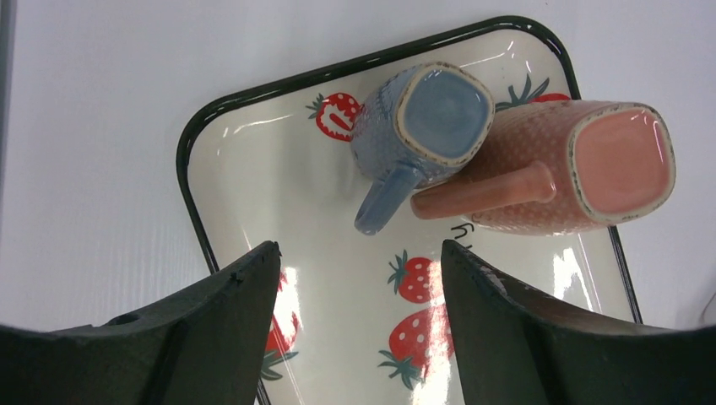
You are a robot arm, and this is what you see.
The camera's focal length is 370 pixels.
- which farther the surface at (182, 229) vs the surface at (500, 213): the surface at (182, 229)
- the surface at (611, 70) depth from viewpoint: 26 cm
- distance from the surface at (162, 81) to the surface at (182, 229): 9 cm
